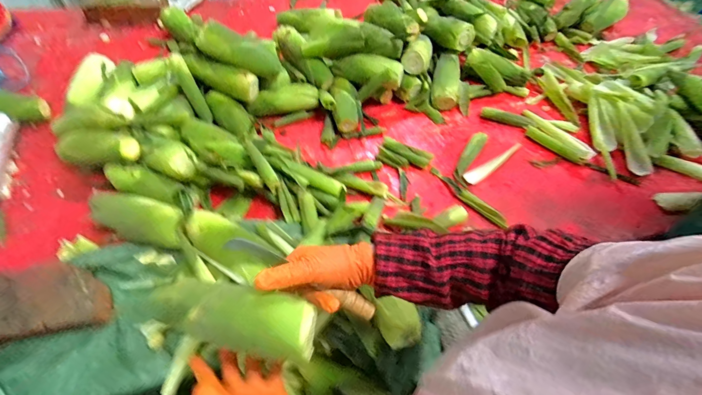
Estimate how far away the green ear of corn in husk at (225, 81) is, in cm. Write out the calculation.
Opposite edges: (183, 58), (259, 84)
Actual size ~ 19.1 cm
Apparent size = sqrt((259 - 183)**2 + (84 - 58)**2) = 80 px
Focal length ~ 330 px
Depth = focal length * actual size / apparent size = 330 * 19.1 / 80 = 78.8 cm
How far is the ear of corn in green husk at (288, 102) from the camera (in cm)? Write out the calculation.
Opposite edges: (247, 107), (319, 94)
Actual size ~ 18.2 cm
Apparent size = sqrt((319 - 247)**2 + (107 - 94)**2) = 73 px
Depth = focal length * actual size / apparent size = 330 * 18.2 / 73 = 82.3 cm
